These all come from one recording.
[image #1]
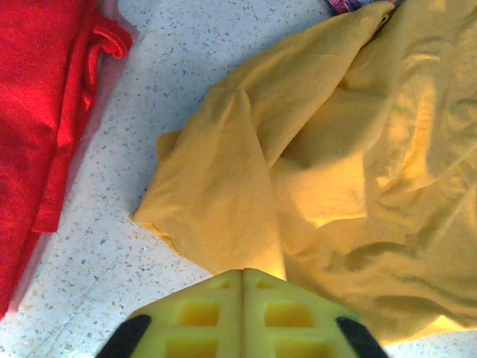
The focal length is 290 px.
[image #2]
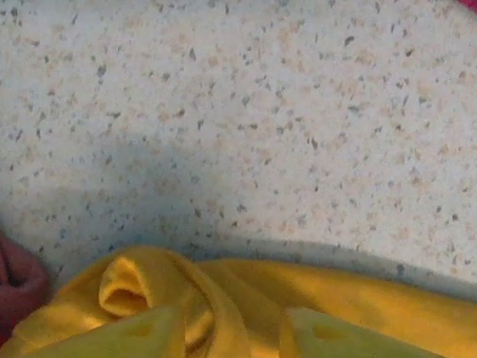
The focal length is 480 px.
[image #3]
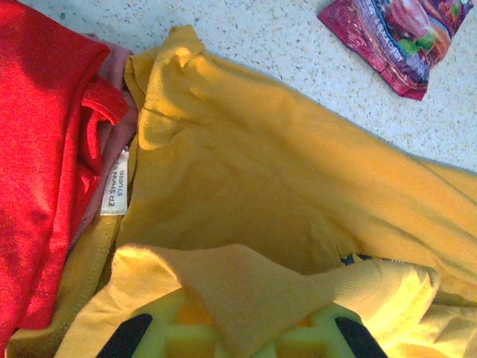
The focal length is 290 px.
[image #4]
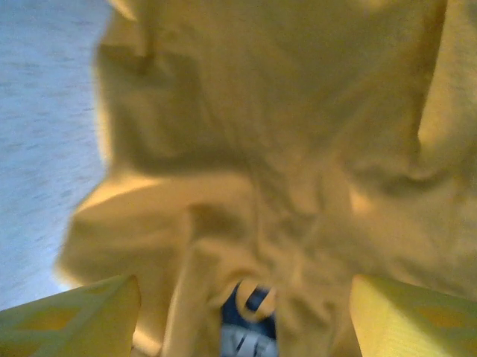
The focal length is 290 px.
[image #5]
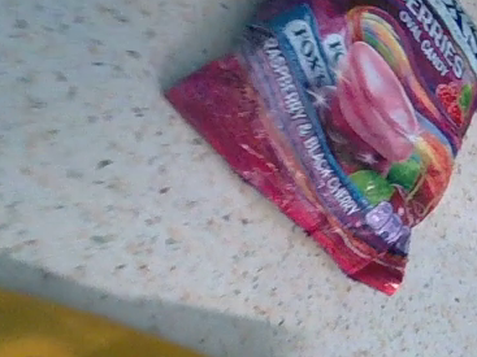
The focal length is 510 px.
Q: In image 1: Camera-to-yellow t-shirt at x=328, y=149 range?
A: The depth is 22.9 centimetres.
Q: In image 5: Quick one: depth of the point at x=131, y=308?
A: It's about 17.1 centimetres away.
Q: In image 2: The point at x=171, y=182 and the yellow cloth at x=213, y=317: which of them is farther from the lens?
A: Probably the point at x=171, y=182.
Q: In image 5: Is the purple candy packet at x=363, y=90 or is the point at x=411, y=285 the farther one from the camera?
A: Looks like the point at x=411, y=285.
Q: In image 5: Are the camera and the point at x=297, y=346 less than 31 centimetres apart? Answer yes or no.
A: Yes.
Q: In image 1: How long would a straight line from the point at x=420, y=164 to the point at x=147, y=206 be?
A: roughly 30.6 centimetres
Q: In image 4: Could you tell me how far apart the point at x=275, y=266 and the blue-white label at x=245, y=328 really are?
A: Roughly 4.7 centimetres in a straight line.
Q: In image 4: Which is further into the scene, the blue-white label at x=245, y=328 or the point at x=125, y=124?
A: Farther: the blue-white label at x=245, y=328
